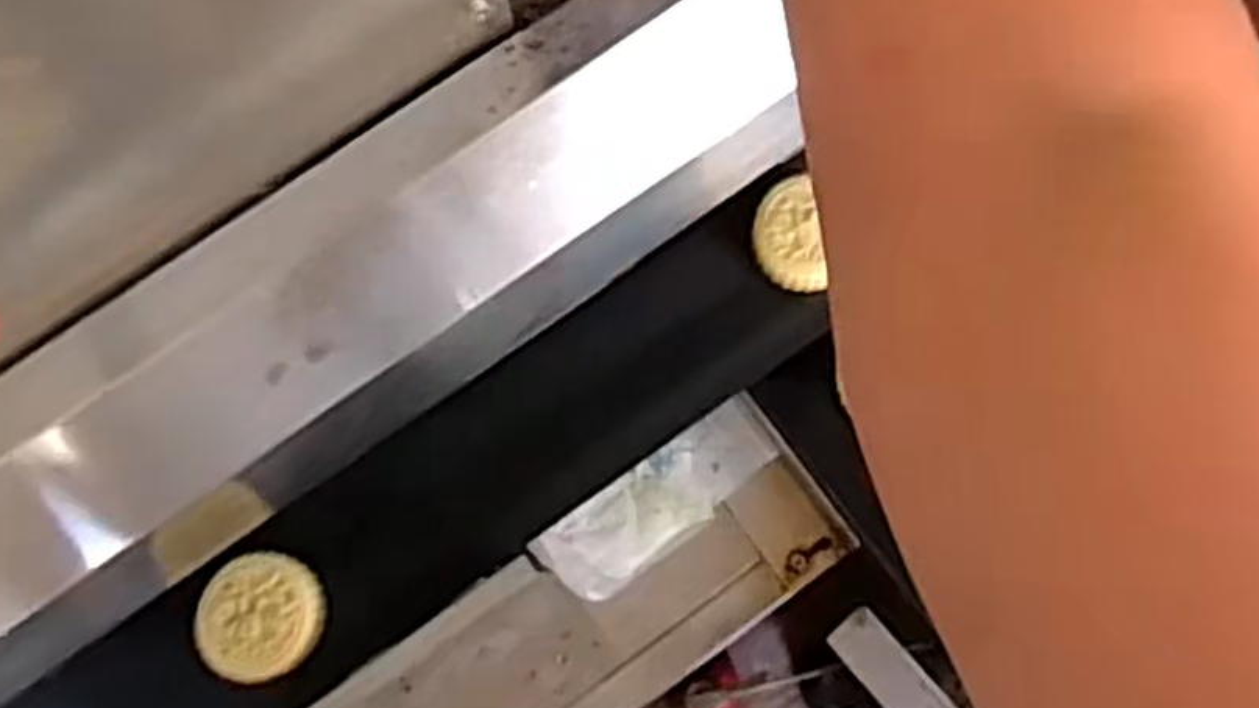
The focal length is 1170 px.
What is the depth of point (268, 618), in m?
0.69
